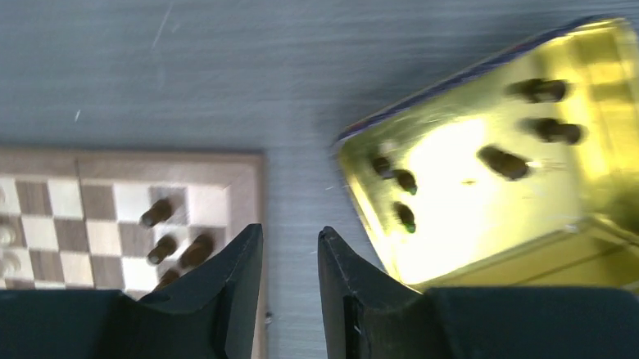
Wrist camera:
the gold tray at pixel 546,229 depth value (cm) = 26.4
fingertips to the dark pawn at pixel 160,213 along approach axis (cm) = 7.1
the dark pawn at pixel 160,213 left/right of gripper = left
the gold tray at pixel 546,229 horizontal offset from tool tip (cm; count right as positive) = 19.2
